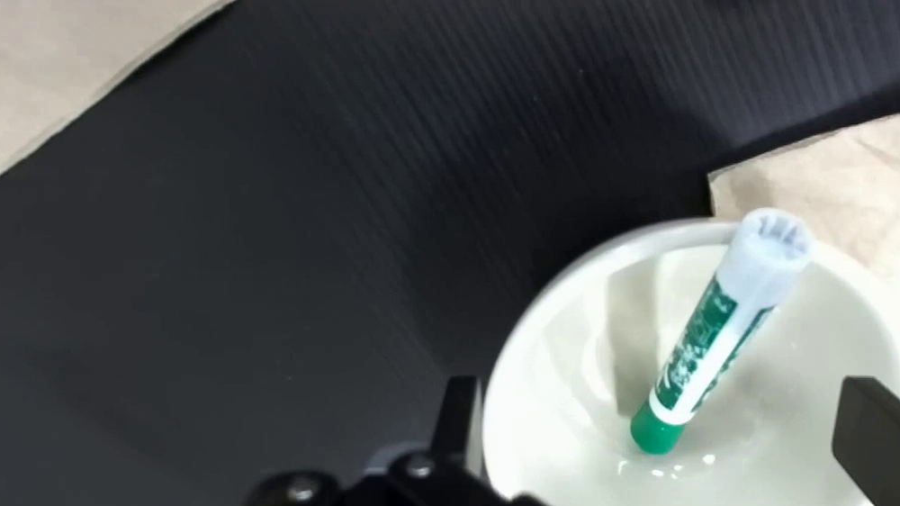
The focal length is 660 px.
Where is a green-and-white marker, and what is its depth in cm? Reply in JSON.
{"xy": [768, 255], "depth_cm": 15.1}
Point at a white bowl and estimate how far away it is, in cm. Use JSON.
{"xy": [748, 487], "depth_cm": 25.3}
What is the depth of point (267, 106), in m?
0.214
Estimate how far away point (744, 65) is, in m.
0.213
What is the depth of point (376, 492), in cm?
11.5
